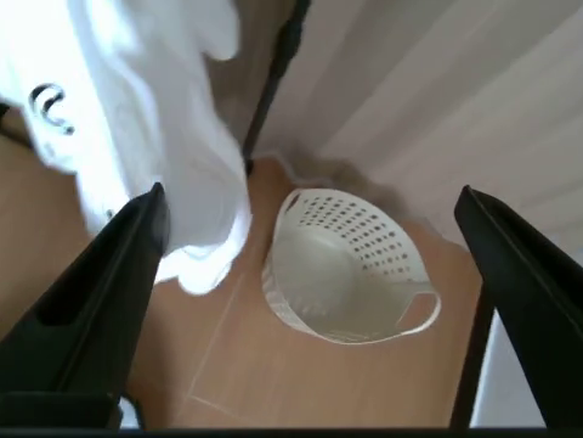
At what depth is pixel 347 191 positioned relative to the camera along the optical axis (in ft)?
4.698

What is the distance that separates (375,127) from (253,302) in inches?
25.31

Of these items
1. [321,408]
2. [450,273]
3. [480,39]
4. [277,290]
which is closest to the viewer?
[480,39]

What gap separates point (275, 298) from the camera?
1099mm

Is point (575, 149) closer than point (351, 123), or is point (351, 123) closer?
point (575, 149)

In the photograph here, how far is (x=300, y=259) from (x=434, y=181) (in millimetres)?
476

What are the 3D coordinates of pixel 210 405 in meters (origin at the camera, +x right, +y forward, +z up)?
(-0.234, 1.142, -0.538)

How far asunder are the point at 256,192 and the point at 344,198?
38.4 cm

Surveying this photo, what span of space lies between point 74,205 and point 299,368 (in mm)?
855

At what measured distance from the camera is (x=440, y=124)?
92.4 centimetres

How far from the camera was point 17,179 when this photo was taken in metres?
1.170

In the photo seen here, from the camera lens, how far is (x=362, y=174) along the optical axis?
1297mm

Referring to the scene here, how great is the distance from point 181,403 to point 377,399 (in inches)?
24.59

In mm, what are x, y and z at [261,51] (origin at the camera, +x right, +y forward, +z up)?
(-75, 988, 418)

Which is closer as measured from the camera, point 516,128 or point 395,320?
point 516,128

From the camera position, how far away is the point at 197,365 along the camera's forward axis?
3.800 feet

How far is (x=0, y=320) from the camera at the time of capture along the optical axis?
3.480ft

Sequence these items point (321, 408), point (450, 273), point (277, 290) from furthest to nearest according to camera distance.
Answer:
point (450, 273)
point (321, 408)
point (277, 290)

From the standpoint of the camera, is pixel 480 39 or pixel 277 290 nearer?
pixel 480 39

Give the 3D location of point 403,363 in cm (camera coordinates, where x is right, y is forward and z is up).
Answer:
(38.5, 136.8, -49.3)

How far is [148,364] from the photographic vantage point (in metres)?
1.121

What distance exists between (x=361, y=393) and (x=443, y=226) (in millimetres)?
636

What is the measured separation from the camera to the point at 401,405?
52.06 inches
